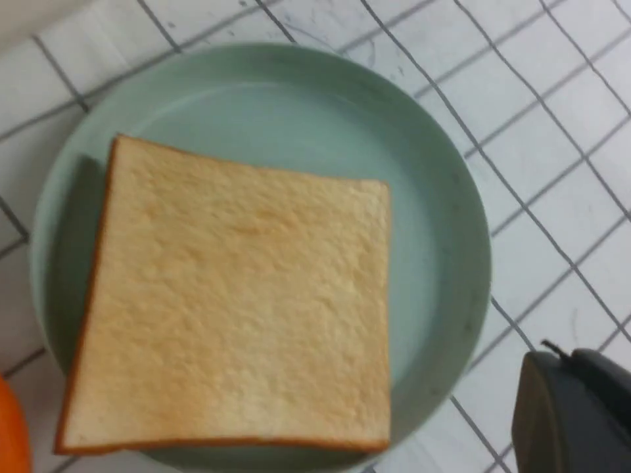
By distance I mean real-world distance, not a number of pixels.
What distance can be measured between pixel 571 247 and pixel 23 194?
0.249 meters

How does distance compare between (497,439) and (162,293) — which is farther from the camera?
(497,439)

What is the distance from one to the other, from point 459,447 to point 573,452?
18.1 cm

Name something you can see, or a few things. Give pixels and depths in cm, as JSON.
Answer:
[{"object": "plate", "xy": [437, 198], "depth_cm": 27.3}]

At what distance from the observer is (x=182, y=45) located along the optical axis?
0.270 meters

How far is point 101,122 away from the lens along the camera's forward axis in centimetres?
23.9

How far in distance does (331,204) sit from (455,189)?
0.214 feet

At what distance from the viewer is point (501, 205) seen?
11.34 inches

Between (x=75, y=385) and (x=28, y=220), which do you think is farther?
(x=28, y=220)

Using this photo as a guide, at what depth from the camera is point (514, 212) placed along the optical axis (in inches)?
11.39

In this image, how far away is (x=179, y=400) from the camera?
199mm

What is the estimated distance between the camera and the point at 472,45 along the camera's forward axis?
1.032 ft

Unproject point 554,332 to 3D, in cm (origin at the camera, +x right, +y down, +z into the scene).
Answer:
(11.3, 4.5, 27.8)

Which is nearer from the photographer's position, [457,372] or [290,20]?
[457,372]

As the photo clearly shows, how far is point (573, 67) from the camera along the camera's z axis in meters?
0.336

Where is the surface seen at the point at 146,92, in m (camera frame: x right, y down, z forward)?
(-0.070, -0.059, 0.249)

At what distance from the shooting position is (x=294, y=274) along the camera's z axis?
0.734 feet

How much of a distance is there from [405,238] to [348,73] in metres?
0.080
